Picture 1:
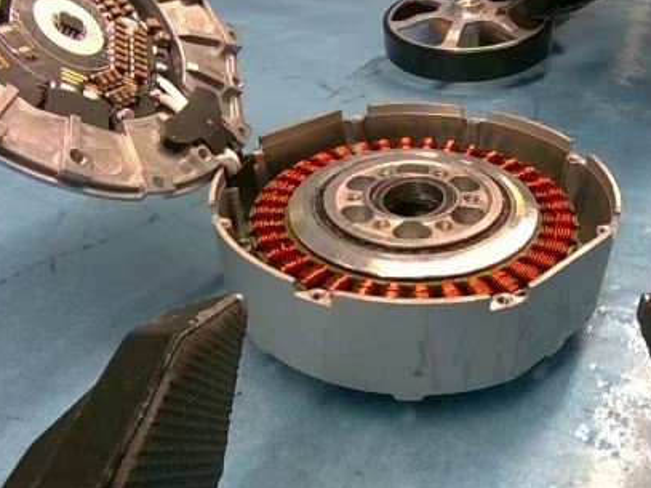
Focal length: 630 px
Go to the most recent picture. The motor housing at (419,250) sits 5.3 inches from the camera.
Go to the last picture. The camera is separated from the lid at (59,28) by 5.7 inches.
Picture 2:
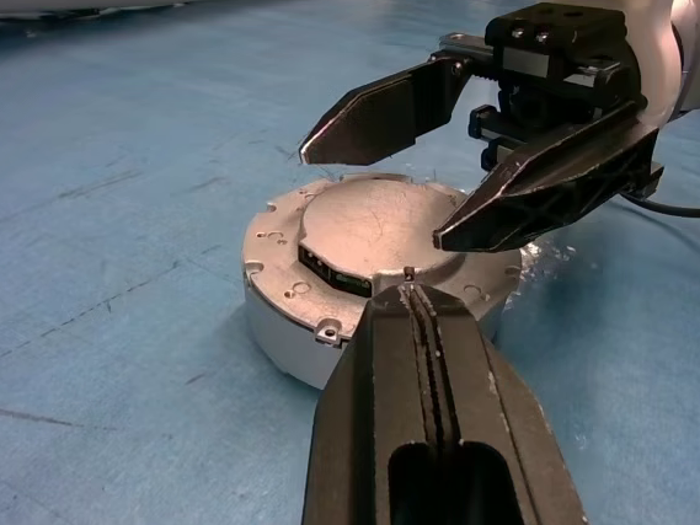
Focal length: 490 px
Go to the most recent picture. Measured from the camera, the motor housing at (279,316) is 5.5 inches away.
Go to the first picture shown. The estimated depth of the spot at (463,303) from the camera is 4.3 inches.
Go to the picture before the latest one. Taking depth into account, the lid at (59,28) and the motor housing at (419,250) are 3.7 inches apart.
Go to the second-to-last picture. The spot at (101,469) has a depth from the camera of 2.4 inches.
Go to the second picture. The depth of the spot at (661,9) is 5.8 inches.
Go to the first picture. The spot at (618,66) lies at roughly 12.1 inches from the camera.
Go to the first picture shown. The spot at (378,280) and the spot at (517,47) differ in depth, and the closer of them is the spot at (378,280).
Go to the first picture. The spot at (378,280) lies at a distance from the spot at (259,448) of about 1.6 inches.
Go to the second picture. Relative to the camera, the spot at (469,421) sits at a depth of 2.4 inches.
